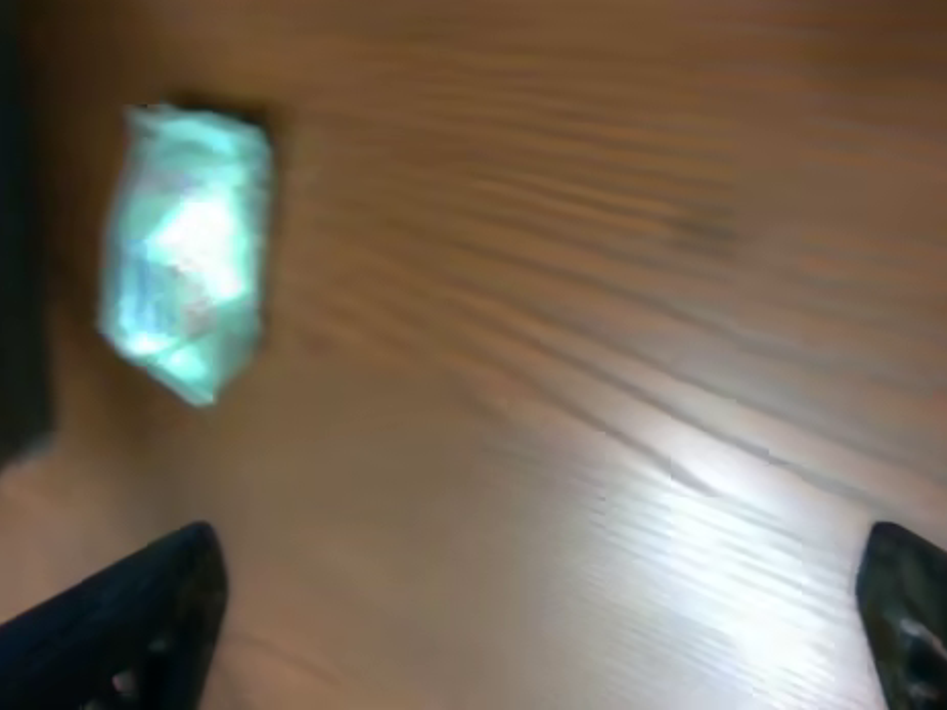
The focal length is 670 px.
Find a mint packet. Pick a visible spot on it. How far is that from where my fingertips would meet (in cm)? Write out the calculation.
Where the fingertips would meet: at (532, 582), depth ≈ 9.5 cm
Mint packet: at (187, 222), depth ≈ 29.4 cm
Ahead = object depth − fingertip depth = 29.4 − 9.5 = 19.9 cm
Right of the fingertips ≈ -15.4 cm
Down from the fingertips ≈ -8.7 cm
Distance = √(ahead² + right² + down²) = √(19.9² + (-15.4)² + (-8.7)²) = 26.6 cm
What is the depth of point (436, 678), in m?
0.305
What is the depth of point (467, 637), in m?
0.290
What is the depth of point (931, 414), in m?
0.179
